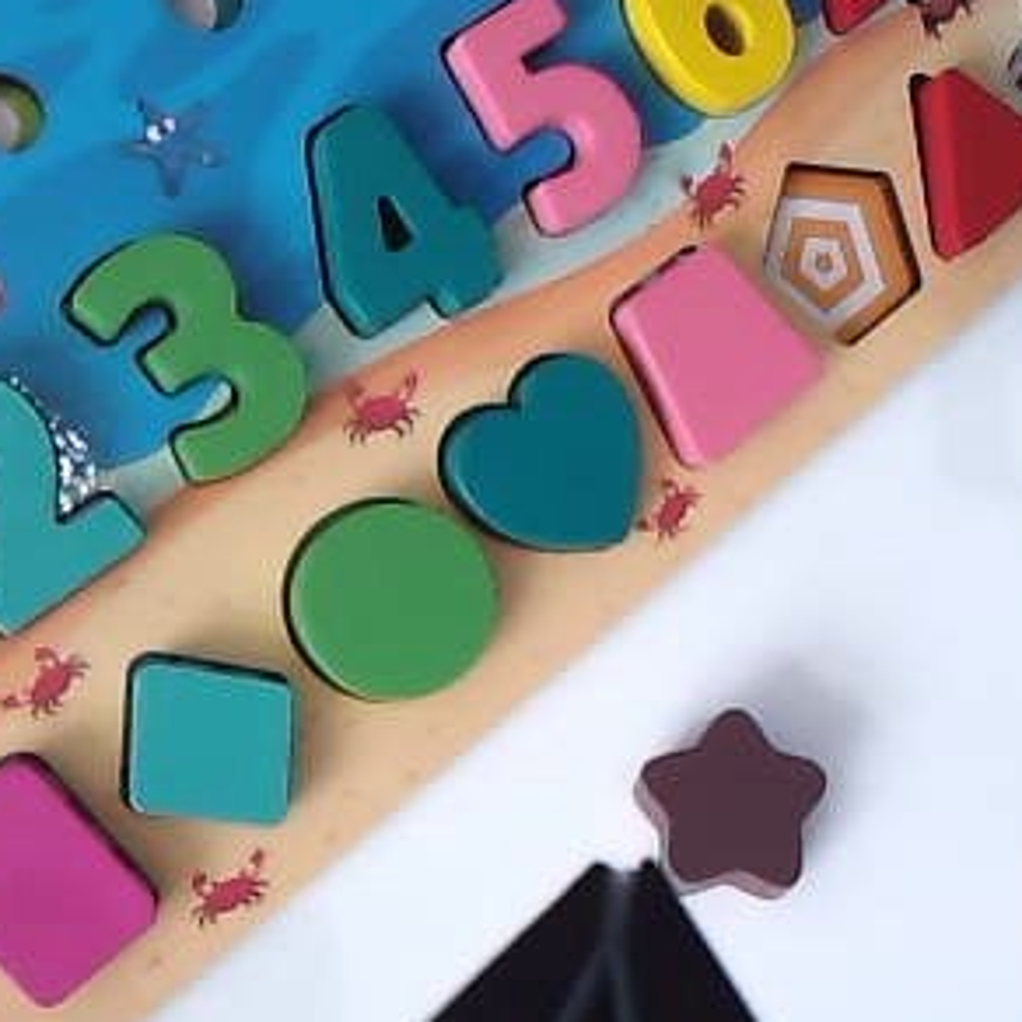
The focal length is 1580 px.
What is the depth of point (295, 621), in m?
0.256
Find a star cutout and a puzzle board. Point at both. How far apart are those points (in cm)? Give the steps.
Star cutout: pixel (729, 803), depth ≈ 27.4 cm
Puzzle board: pixel (113, 40), depth ≈ 25.3 cm
Gap across the image ≈ 15.7 cm
Depth gap = 27.4 − 25.3 = 2.1 cm
Total distance = √(gap across the image² + depth gap²) = √(15.7² + 2.1²) = 15.8 cm
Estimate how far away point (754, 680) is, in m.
0.291
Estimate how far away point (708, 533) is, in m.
0.295
